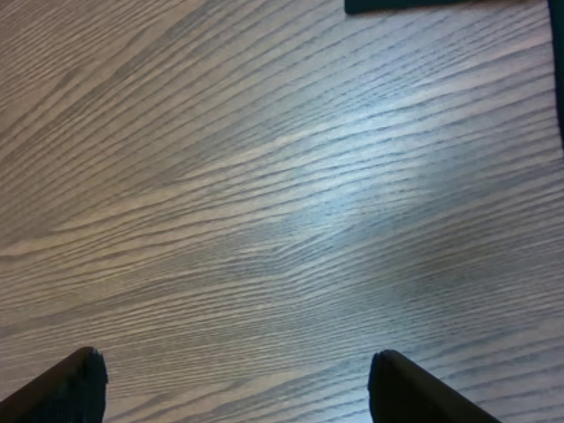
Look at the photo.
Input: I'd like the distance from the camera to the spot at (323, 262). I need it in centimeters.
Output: Around 29.9 cm.
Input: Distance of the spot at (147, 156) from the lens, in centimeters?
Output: Around 32.7 cm.
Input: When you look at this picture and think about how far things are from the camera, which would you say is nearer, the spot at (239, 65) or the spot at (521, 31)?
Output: The spot at (521, 31).
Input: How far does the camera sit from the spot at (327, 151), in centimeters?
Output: Around 29.2 cm.
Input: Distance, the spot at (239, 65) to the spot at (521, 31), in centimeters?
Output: Around 17.5 cm.
